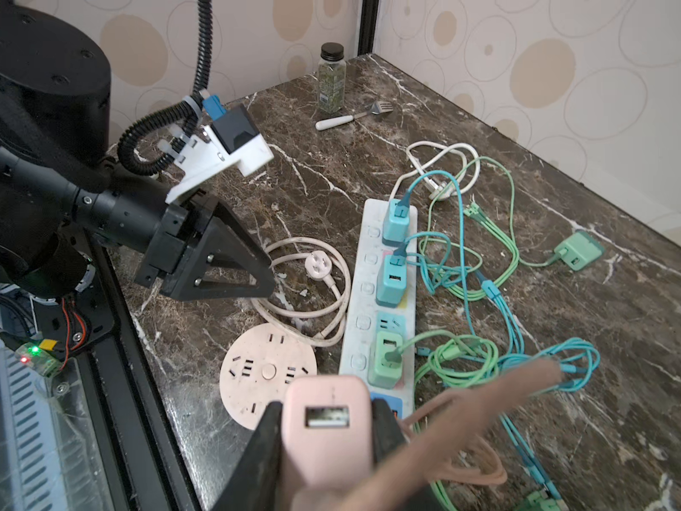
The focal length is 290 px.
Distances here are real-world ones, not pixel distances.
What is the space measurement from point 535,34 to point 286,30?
1.625ft

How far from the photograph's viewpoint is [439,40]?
64.3 cm

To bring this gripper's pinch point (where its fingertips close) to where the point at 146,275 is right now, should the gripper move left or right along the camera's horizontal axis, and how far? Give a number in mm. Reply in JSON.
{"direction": "left", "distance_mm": 138}

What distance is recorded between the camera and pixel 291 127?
56.0 centimetres

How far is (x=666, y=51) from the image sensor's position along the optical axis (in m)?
0.419

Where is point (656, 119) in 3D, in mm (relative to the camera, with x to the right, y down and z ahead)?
(480, -195, 457)

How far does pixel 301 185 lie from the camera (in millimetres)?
480

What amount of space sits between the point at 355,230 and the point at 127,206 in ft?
0.961

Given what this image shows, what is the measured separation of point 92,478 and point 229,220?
0.256 m

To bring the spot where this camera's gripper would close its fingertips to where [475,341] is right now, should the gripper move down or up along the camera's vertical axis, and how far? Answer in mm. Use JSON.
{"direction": "down", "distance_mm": 30}

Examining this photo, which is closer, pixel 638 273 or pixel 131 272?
pixel 131 272

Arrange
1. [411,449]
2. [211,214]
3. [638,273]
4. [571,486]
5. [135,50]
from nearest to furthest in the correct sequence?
1. [411,449]
2. [211,214]
3. [571,486]
4. [638,273]
5. [135,50]

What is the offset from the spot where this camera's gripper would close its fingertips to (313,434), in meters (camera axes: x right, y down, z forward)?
(-0.002, -0.005, -0.019)

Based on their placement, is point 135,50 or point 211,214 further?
point 135,50

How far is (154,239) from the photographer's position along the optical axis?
0.653ft

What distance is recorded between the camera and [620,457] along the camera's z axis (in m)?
0.308

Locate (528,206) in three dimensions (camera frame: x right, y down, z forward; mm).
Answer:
(312, -76, 491)

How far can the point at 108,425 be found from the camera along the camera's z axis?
0.281 m

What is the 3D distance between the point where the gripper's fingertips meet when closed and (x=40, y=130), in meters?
0.199

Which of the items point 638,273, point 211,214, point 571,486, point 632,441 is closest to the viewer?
point 211,214

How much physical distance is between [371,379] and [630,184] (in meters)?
0.568

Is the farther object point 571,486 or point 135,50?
point 135,50

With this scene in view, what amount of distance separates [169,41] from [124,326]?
0.488m

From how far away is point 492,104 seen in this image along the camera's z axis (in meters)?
0.621

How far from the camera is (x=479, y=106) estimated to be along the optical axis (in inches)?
25.24

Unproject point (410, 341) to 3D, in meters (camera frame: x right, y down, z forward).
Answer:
(0.071, 0.083, 0.299)

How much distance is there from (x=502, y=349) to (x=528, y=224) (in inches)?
8.48
